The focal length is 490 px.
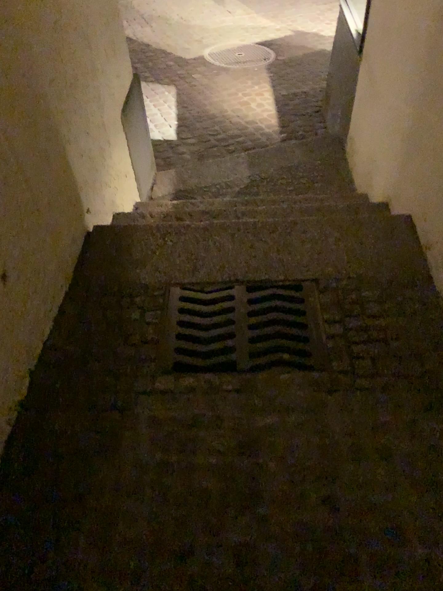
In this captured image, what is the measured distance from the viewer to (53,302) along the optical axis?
1601 mm

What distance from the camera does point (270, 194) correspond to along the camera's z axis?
2846 mm

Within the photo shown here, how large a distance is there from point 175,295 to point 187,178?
159 centimetres

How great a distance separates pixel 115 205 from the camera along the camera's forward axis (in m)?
2.35

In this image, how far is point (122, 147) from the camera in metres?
2.42

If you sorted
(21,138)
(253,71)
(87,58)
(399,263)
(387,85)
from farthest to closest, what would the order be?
(253,71)
(387,85)
(87,58)
(399,263)
(21,138)

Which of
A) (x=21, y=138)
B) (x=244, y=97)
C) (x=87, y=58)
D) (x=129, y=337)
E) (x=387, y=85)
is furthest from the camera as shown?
(x=244, y=97)

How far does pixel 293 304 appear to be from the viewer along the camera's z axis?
1.68 meters

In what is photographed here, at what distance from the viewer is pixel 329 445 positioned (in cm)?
130

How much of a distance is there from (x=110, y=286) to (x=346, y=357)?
85 centimetres

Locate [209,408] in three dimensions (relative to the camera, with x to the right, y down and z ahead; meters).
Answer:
(-0.03, 0.34, 1.39)

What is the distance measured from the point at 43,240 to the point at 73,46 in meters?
0.78

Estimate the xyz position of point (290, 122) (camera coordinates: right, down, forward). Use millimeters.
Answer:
(558, -1327, 3877)

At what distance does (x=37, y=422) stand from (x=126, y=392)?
0.85ft

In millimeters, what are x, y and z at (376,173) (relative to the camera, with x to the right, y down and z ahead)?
(791, -590, 2479)

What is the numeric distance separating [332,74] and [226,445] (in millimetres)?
3017

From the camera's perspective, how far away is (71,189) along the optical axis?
175 cm

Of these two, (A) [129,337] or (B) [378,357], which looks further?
(A) [129,337]

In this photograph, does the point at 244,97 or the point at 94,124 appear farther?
the point at 244,97

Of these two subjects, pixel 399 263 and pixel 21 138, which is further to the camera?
pixel 399 263

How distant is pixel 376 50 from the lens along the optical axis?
2.50 m

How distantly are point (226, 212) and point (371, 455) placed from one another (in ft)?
4.63

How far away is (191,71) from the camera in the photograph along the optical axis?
4695 mm
